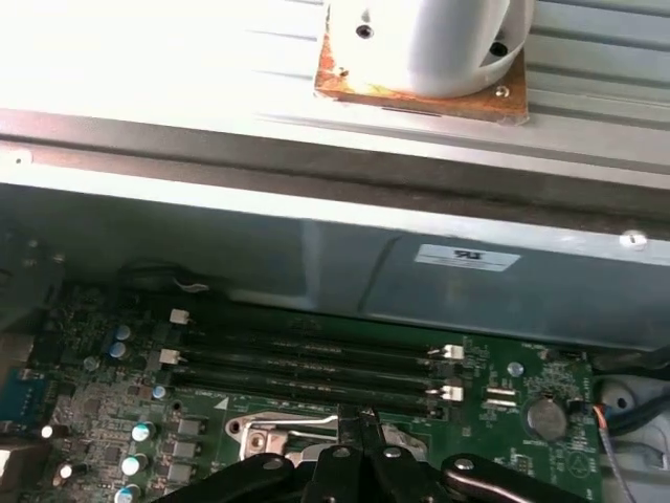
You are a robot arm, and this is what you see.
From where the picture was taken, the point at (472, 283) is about 15.5 centimeters away.
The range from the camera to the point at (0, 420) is 19.9 centimeters.
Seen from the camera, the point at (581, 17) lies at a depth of 34.8 centimeters.
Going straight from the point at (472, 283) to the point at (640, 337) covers 11.5 centimeters.
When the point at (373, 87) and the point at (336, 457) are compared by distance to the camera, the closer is the point at (336, 457).
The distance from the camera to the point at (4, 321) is 17.5 centimeters.
